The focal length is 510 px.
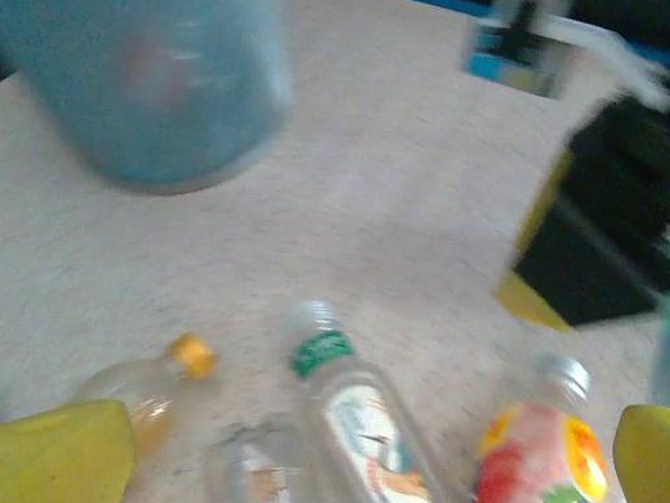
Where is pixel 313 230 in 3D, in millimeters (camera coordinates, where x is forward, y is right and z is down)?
(437, -18, -18)

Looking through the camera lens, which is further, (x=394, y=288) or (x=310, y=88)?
(x=310, y=88)

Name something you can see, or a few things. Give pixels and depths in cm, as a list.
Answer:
- fruit-printed bottle (535,481): 25.6 cm
- orange-capped bottle (160,389): 32.7 cm
- green-capped bottle (361,434): 28.1 cm

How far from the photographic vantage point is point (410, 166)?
1.548 feet

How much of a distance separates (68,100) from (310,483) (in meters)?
0.317

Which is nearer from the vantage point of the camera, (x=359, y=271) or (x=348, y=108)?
(x=359, y=271)

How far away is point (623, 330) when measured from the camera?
1.196 feet

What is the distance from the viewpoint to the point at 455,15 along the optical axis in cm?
61.2

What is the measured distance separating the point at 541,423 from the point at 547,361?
5.1cm

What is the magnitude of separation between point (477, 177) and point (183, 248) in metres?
0.266

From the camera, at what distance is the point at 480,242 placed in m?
0.418

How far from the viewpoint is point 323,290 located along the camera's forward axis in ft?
1.321

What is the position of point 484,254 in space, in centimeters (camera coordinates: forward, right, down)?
(41.2, 12.2, 0.2)

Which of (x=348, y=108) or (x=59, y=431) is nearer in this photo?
(x=59, y=431)

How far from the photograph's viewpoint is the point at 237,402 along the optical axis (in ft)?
1.175

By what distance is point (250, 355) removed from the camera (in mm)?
377

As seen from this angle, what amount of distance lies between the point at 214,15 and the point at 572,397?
34.3cm

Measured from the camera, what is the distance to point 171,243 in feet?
1.441
